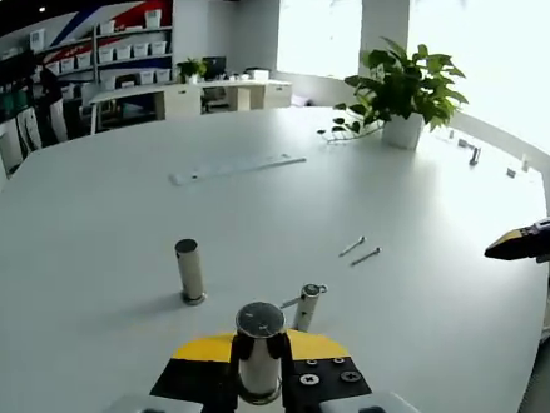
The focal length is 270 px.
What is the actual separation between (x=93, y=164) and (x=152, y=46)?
4.886 meters

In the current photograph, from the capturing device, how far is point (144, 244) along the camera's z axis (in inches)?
11.82

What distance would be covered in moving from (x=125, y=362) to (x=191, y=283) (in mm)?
94

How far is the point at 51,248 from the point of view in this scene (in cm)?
26.5

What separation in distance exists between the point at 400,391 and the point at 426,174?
1.876 ft

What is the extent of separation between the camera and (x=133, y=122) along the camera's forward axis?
3915mm

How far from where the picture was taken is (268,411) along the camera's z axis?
0.494 feet

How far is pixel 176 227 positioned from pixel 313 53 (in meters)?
3.730

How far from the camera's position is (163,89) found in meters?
2.463

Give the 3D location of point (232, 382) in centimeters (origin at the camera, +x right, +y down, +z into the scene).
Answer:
(-1.3, 5.6, 7.0)

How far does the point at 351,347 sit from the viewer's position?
8.00 inches

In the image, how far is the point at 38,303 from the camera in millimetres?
188

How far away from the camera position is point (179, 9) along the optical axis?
3.944m

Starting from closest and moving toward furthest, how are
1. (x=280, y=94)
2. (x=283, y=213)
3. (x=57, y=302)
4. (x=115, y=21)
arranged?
(x=57, y=302)
(x=283, y=213)
(x=280, y=94)
(x=115, y=21)

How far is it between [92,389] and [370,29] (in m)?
3.260

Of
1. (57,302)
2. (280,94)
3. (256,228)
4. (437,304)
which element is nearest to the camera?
(57,302)

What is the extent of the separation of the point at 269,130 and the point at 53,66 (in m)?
5.082

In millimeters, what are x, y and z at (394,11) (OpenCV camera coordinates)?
(1263, -2005, 1988)

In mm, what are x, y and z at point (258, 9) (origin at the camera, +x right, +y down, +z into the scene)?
(-221, -3651, 3918)

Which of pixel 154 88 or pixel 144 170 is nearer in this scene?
pixel 144 170

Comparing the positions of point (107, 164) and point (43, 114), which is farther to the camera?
point (43, 114)

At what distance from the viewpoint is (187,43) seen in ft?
14.235

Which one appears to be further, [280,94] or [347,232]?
[280,94]
